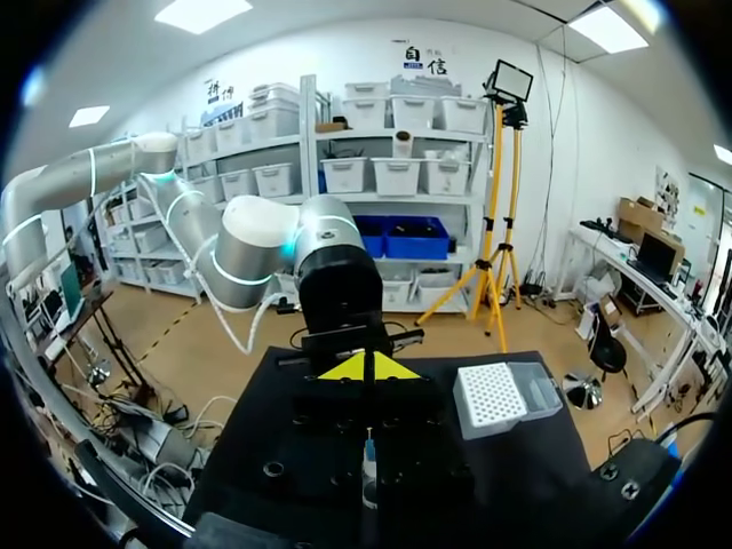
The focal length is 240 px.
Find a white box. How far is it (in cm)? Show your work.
Position in the image: (344, 172)
Edge pixels: (325, 175), (363, 175)
Apparent size = 363 - 325 = 38 px
True size ≈ 24.4 cm
Depth = focal length * true size / apparent size = 240 * 24.4 / 38 = 154.1 cm
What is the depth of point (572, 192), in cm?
171.1
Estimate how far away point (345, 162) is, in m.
1.417
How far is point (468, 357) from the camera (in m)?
0.503
